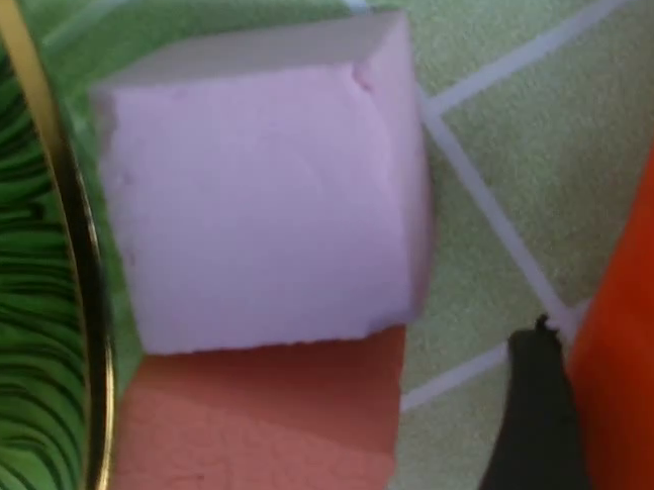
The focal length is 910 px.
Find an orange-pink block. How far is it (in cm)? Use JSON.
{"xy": [256, 442], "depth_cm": 12.0}
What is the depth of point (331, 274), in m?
0.114
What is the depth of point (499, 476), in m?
0.083
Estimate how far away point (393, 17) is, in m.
0.131
